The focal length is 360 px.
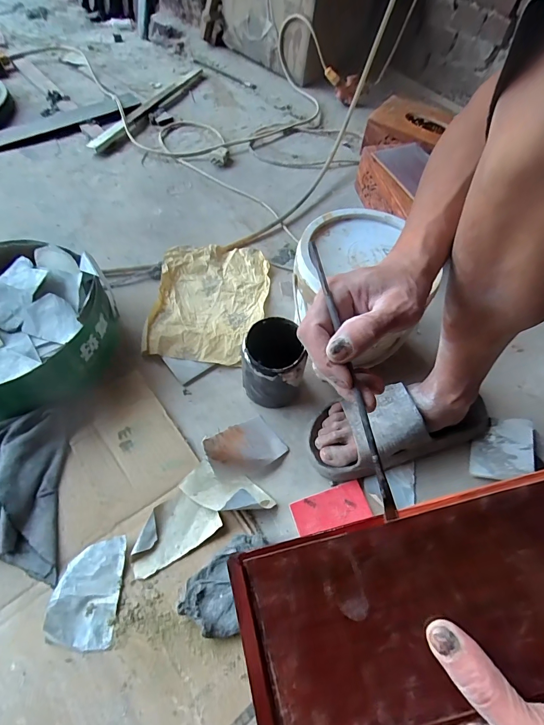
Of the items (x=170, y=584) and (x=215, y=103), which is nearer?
(x=170, y=584)

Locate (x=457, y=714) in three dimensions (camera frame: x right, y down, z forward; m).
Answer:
(0.106, 0.201, 0.204)

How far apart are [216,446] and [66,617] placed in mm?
234

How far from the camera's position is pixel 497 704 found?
186 mm

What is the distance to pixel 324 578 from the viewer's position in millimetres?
231

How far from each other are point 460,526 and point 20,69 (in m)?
1.540

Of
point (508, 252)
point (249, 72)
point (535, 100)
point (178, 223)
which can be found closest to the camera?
point (535, 100)

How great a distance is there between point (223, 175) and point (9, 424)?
26.62 inches

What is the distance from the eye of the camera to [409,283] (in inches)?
10.55

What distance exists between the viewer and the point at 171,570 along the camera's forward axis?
0.416 meters

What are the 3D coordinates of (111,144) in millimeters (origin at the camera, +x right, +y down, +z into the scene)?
(-389, -530, 864)

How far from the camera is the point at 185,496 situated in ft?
1.513

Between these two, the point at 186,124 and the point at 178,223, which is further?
the point at 186,124

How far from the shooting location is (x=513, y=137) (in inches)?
8.14

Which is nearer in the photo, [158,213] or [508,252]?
[508,252]

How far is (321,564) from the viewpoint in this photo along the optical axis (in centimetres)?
23.3

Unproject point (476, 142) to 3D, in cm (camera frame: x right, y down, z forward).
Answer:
(18.4, -19.9, 32.1)

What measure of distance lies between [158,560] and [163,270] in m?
0.468

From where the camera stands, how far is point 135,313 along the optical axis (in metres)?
0.631

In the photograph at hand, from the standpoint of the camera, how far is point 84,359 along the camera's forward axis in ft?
1.652

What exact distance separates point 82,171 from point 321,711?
3.330 ft

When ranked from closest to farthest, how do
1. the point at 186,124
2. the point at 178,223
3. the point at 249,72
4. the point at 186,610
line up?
the point at 186,610
the point at 178,223
the point at 186,124
the point at 249,72

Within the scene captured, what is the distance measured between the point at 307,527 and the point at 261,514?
60 millimetres
